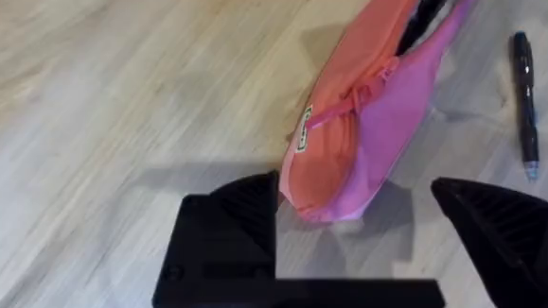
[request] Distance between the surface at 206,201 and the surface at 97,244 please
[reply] Roughly 19.4 cm.
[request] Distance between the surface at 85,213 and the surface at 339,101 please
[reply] Roughly 22.5 cm.
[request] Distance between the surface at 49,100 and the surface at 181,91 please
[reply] Roughly 11.0 cm.
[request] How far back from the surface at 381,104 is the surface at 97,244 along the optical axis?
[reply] Roughly 3.9 cm.
